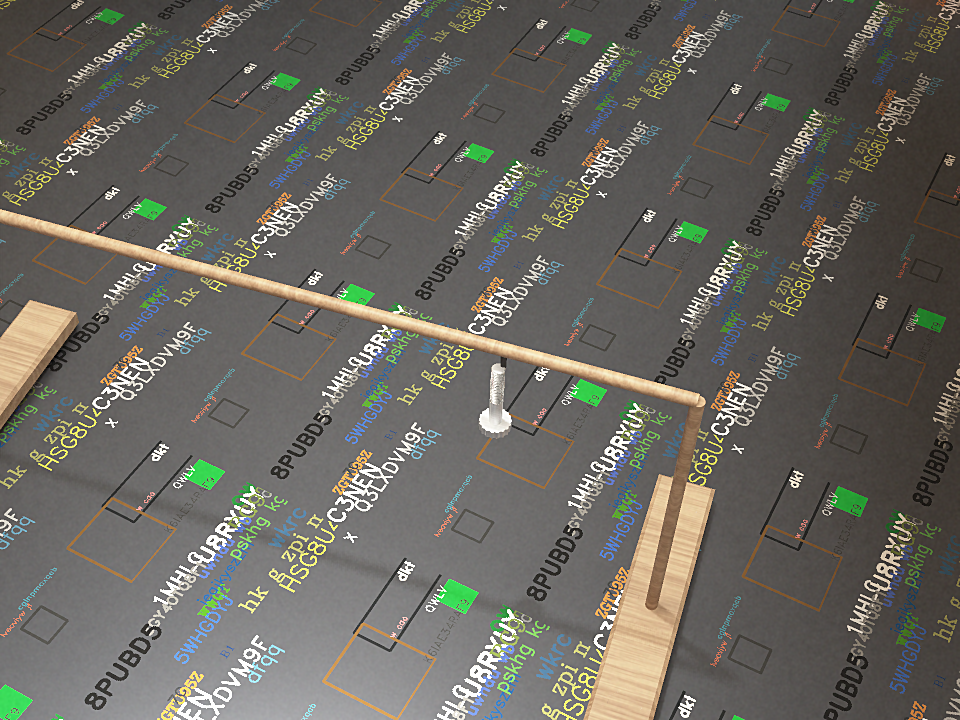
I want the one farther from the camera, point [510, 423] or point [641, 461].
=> Point [641, 461].
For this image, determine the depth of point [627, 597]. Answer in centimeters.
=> 66.6cm.
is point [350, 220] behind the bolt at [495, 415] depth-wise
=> Yes.
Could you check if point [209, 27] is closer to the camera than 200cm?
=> Yes.
